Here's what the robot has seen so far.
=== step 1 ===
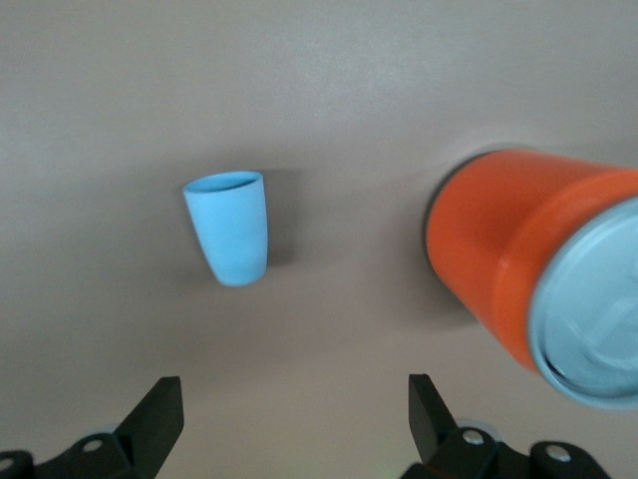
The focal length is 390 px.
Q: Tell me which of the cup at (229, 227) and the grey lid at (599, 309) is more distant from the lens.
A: The cup
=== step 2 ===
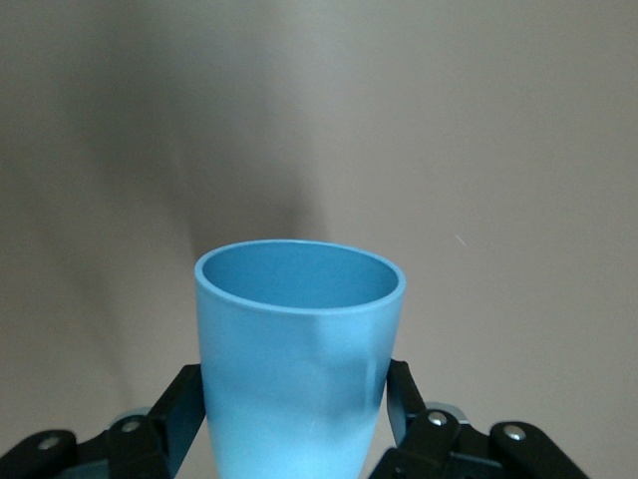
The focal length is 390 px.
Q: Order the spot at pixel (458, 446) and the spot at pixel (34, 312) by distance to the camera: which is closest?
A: The spot at pixel (458, 446)
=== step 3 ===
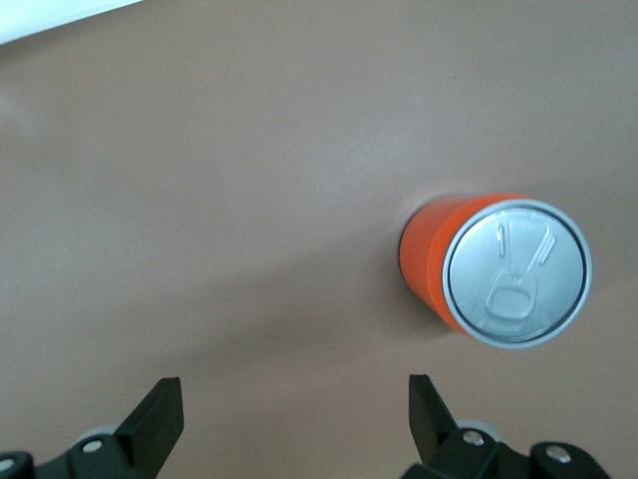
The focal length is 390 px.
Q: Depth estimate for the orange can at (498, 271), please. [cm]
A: 42.1 cm
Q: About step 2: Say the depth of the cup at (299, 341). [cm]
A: 12.3 cm
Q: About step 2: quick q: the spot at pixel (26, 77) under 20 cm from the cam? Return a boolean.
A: False
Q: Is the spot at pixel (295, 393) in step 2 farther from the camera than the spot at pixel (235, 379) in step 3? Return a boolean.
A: False
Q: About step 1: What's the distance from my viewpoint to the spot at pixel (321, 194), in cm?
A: 42.8 cm
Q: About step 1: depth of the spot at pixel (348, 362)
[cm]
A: 50.2 cm
